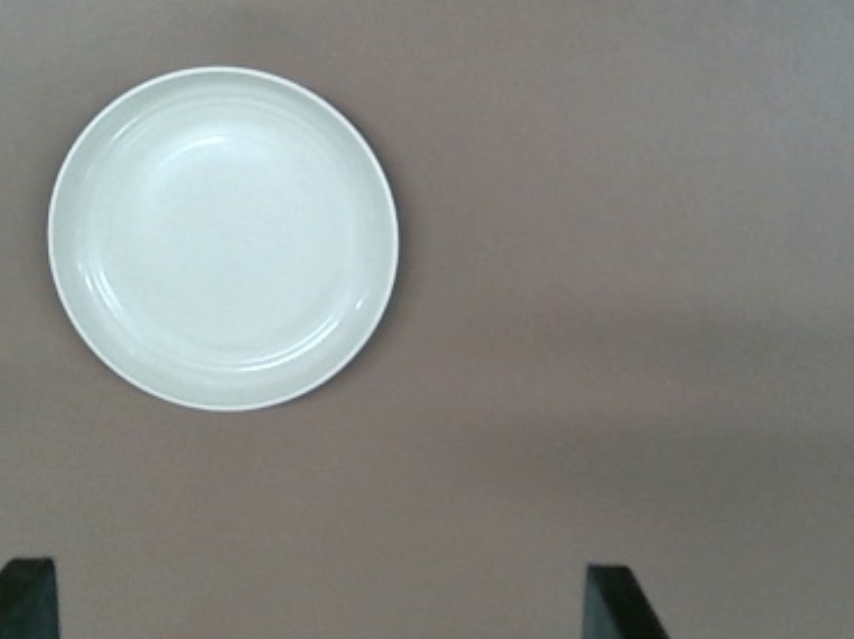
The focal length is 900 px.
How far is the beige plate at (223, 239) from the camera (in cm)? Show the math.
Actual span ≈ 20.1 cm
Edges: (47, 239), (399, 239)
Span in pixels = 399 - 47 = 352 px
Depth = focal length · actual span / span in pixels = 900 · 20.1 / 352 = 51.4 cm
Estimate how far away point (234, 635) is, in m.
0.577
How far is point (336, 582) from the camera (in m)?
0.572
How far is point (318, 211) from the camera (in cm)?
52.6
